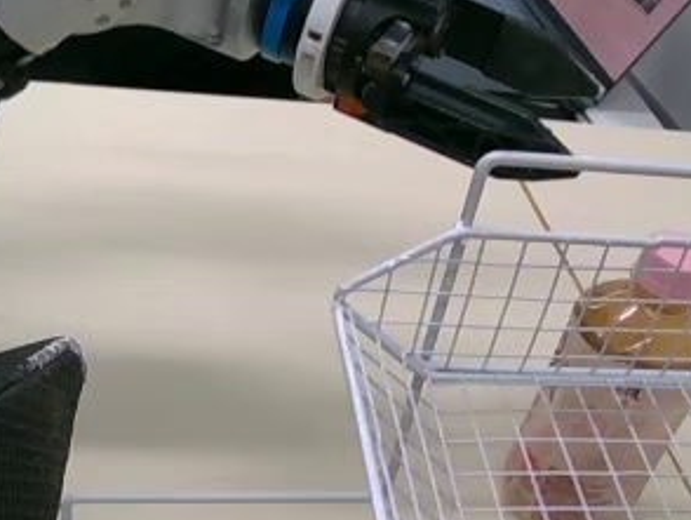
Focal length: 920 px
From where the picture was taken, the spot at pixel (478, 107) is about 350 millimeters away.
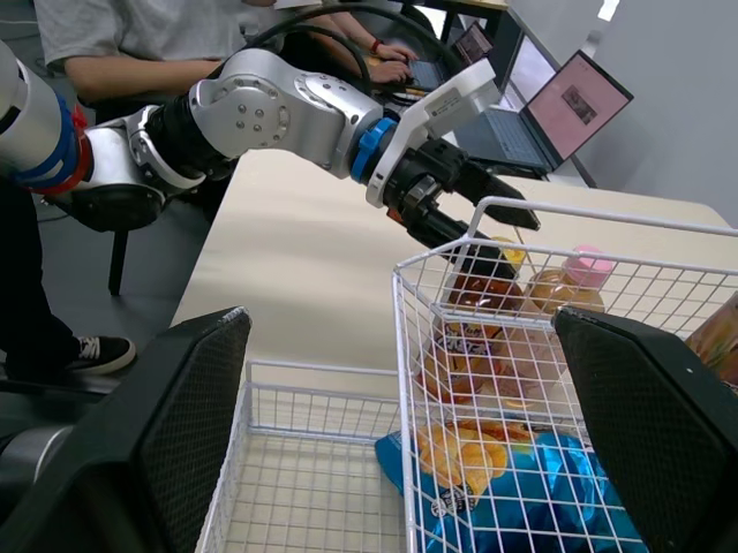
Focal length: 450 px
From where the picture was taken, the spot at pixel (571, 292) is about 318 millimeters away.
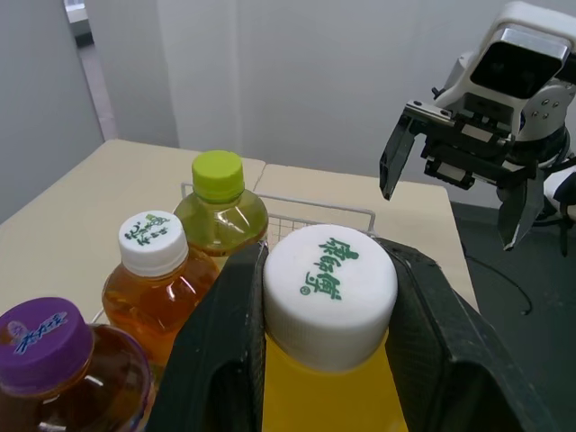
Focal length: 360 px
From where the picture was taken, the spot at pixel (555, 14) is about 193 millimeters away.
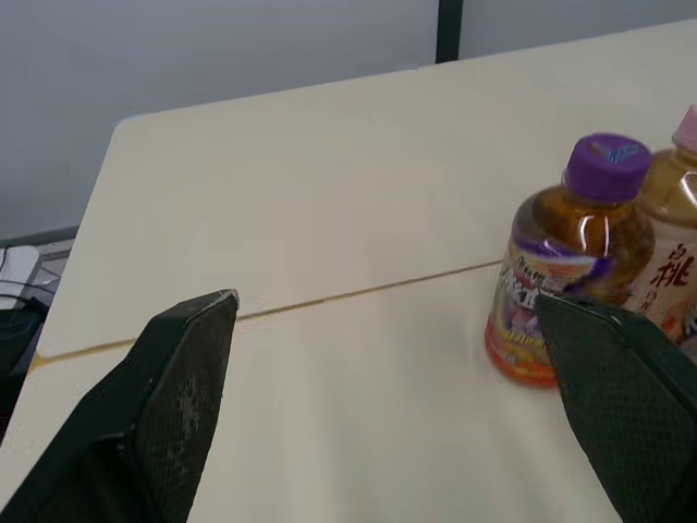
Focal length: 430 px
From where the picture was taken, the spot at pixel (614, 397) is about 72 millimeters away.
